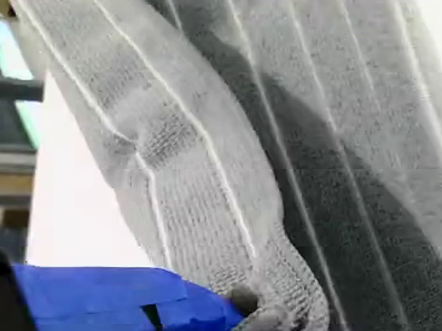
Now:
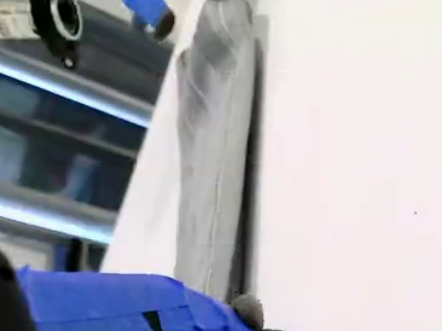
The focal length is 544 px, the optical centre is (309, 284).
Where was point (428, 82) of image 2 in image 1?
out of view
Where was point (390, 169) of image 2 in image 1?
out of view
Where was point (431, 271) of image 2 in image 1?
out of view
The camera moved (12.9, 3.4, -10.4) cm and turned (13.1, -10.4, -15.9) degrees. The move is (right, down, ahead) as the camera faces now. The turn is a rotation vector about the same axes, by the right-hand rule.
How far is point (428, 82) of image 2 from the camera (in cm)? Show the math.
In image 1: out of view, so can't triangulate
Estimated depth ≈ 15.5 cm
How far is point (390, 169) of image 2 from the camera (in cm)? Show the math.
In image 1: out of view, so can't triangulate
Estimated depth ≈ 16.1 cm
